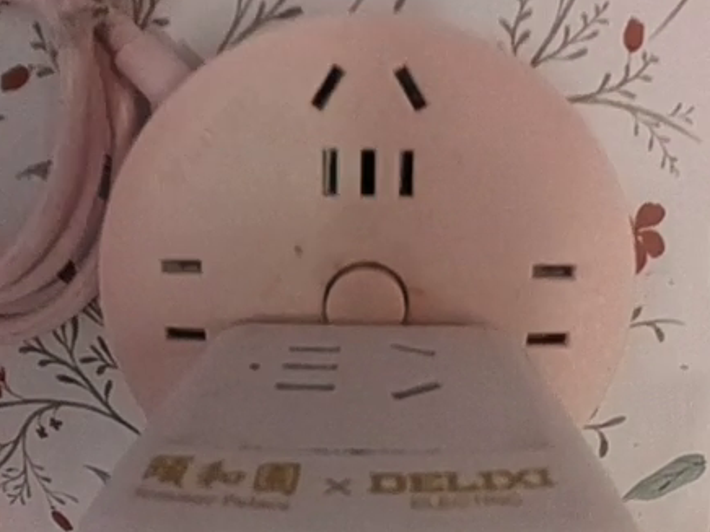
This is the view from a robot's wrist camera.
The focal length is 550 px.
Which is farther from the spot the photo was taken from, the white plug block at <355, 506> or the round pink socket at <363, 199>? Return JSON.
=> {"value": "round pink socket"}
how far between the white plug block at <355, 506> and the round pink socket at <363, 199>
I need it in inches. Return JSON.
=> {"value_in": 2.2}
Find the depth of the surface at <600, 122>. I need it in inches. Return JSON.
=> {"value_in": 4.5}
